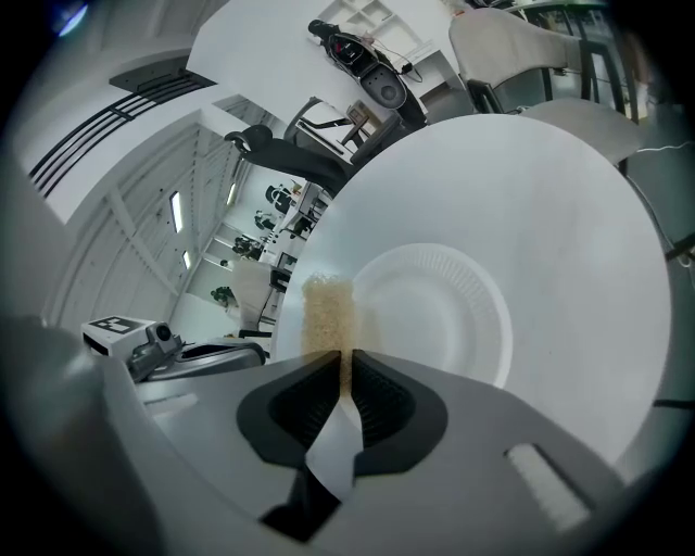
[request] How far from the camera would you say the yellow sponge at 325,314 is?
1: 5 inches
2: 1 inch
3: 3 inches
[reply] 1
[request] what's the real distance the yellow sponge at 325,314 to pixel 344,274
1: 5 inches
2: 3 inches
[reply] 1
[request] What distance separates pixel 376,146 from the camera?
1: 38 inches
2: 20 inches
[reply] 2
